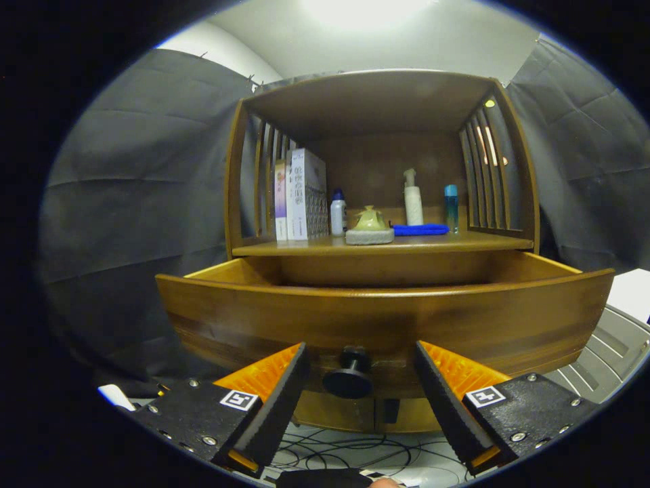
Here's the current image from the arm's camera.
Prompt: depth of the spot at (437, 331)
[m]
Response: 0.130 m.

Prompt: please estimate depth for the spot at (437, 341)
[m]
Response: 0.131 m.

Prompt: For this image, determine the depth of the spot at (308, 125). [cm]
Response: 56.6 cm.

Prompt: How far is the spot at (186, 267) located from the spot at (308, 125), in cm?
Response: 79.5 cm.

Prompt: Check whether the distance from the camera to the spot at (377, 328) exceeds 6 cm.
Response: Yes.

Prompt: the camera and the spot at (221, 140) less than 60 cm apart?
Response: No.

